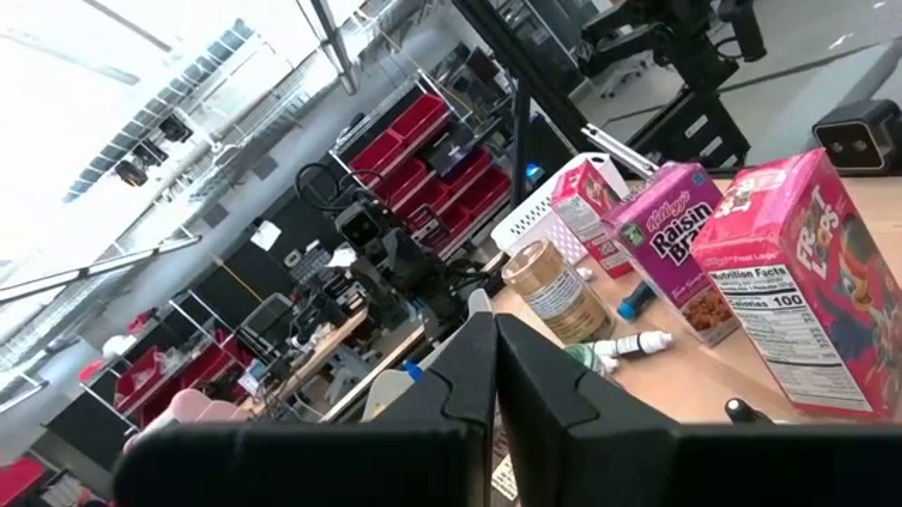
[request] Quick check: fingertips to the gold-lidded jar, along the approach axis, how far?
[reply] 11.6in
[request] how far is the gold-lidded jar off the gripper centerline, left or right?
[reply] 2.8in right
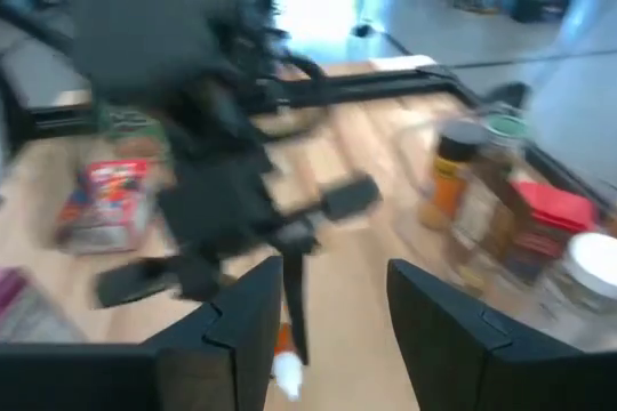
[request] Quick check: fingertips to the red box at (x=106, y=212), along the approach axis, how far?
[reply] 10.7in
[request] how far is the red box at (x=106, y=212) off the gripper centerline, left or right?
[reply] 8.9in left
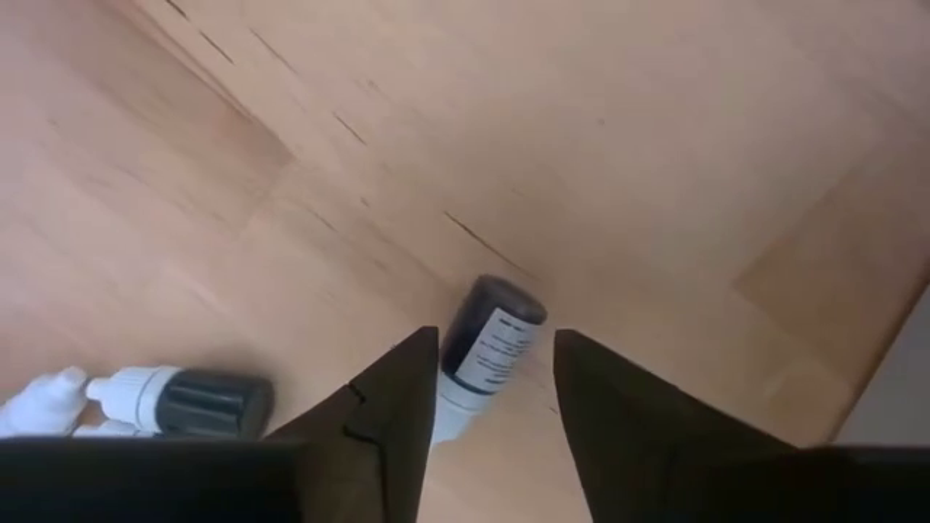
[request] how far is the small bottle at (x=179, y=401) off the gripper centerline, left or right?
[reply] 3.3in left
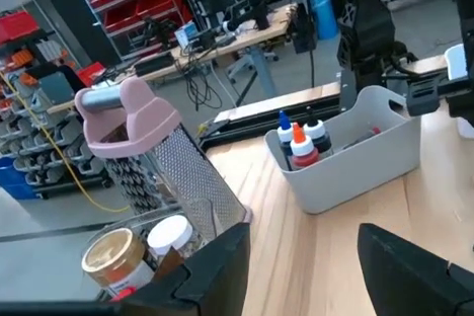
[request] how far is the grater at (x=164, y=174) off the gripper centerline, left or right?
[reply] 5.4in left
